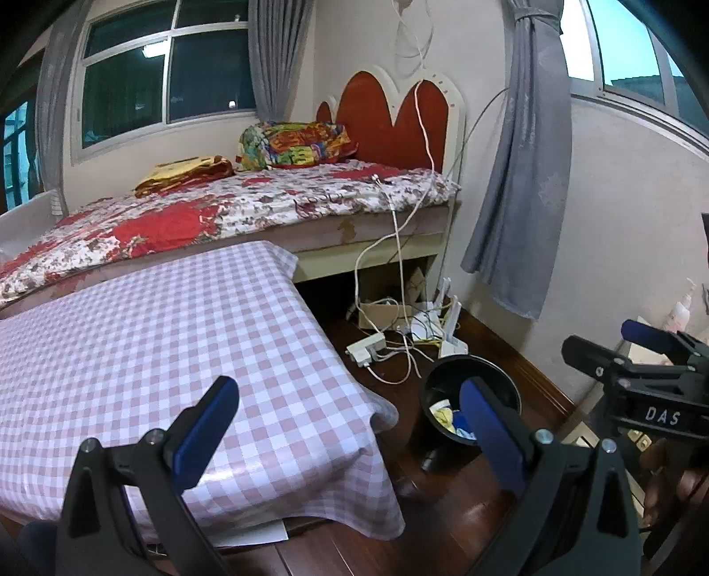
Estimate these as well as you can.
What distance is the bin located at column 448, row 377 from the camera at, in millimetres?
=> 622 millimetres.
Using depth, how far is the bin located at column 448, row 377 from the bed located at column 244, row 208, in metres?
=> 0.659 metres.
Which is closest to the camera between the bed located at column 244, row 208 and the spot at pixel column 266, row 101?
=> The bed located at column 244, row 208.
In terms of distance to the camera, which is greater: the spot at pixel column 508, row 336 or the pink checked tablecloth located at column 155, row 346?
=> The spot at pixel column 508, row 336.
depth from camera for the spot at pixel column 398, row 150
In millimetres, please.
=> 1070 millimetres.
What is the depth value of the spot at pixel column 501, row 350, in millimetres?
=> 885 millimetres.
